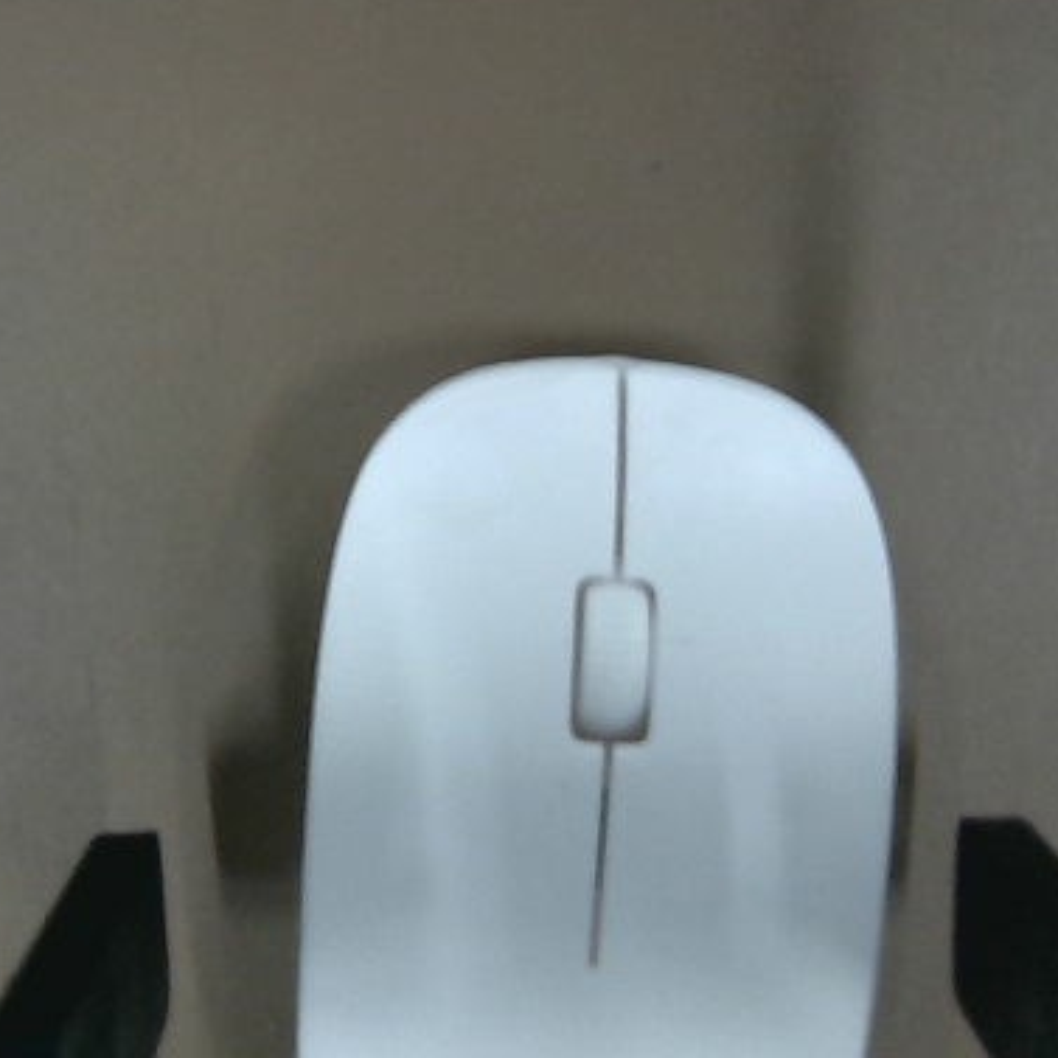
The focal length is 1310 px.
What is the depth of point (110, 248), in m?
0.140
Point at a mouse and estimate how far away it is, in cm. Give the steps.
Location: (601, 778)
Endpoints: (315, 707), (896, 707)
Apparent span = 896 - 315 = 581 px
Real span: about 5.8 cm
Distance from the camera = focal length * real span / apparent span = 1310 * 5.8 / 581 = 13.1 cm
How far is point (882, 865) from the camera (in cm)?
13.2
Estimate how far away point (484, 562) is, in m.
0.130
